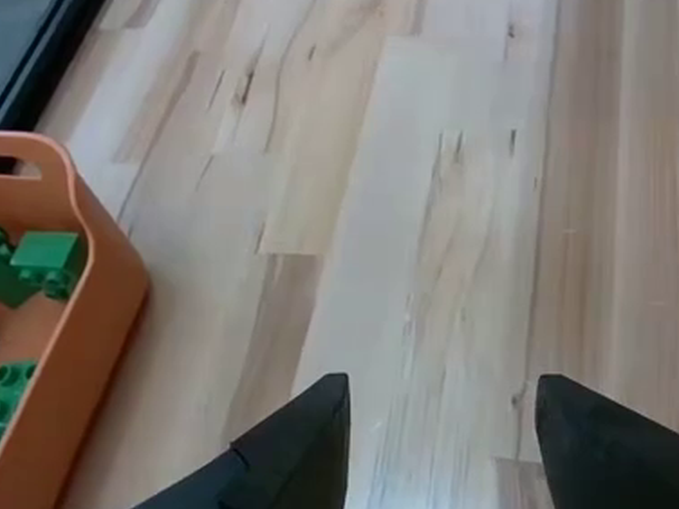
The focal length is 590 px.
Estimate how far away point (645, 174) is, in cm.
26.6
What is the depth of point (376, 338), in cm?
25.9
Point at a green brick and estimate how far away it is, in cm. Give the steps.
Location: (49, 260)
Edge pixels: (36, 286), (63, 233)
Size in the image = √((63 − 36)² + (286 − 233)²) = 59 px
True size ≈ 3.0 cm
Depth = focal length × true size / size in the image = 590 × 3.0 / 59 = 30.0 cm
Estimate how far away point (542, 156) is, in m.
0.28
